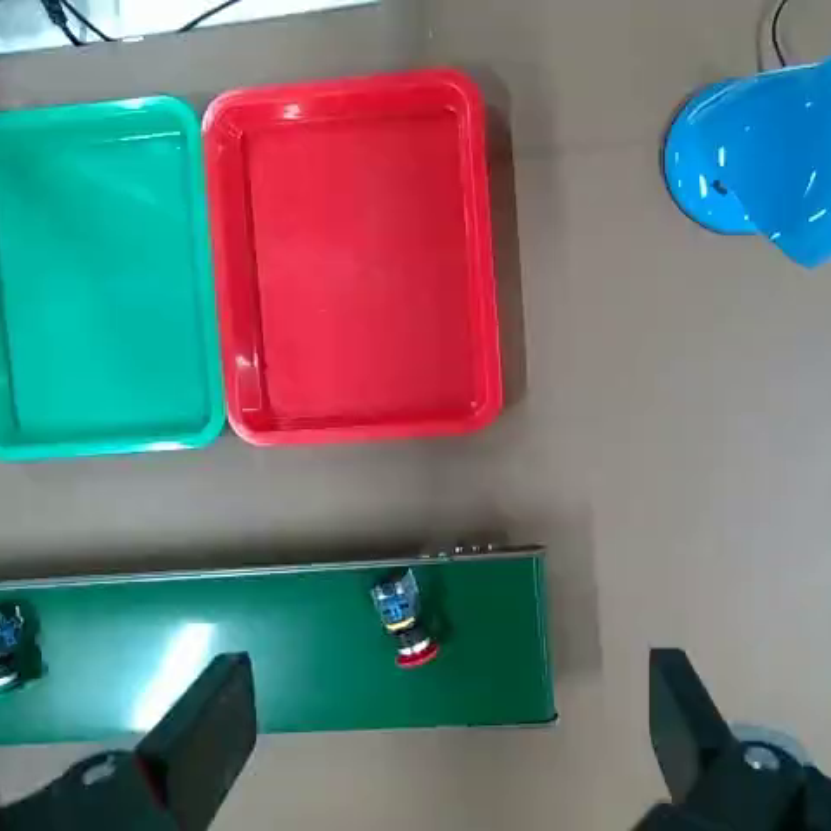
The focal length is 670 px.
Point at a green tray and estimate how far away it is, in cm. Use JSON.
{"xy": [73, 208], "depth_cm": 66.1}
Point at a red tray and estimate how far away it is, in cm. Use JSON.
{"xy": [350, 217], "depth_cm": 64.3}
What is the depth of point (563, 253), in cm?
63.4
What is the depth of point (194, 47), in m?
0.646
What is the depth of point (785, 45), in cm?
60.9
